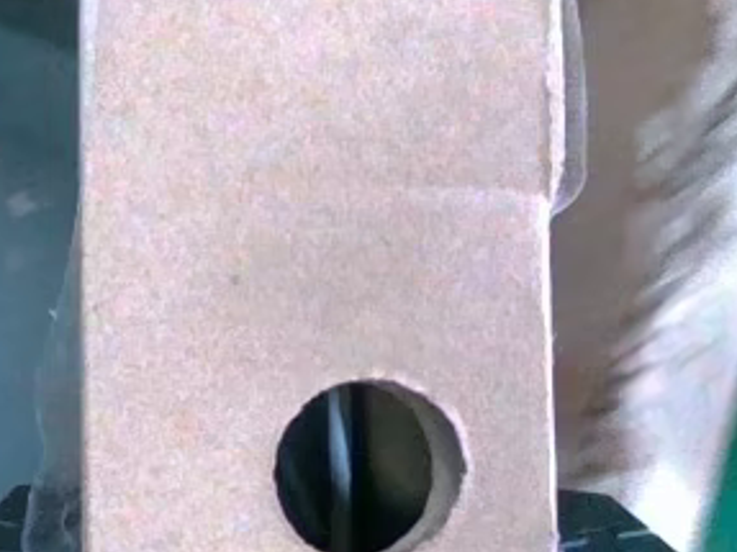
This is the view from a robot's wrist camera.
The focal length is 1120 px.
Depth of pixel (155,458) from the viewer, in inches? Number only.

4.4

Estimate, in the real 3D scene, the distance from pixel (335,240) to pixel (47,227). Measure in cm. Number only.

35.0

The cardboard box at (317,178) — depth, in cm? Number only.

12.0

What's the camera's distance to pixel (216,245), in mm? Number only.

117

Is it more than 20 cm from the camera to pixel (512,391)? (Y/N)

N

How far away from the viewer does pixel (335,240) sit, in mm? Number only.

119

